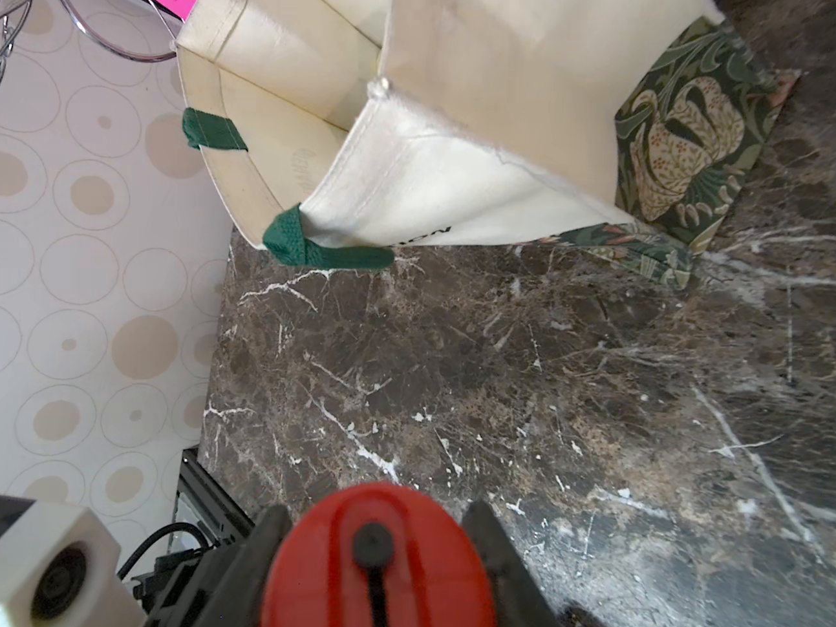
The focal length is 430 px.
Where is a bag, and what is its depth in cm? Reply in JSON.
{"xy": [507, 80], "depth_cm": 17.7}
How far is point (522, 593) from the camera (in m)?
0.063
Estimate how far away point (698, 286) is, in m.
0.263
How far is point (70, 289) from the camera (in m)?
0.681
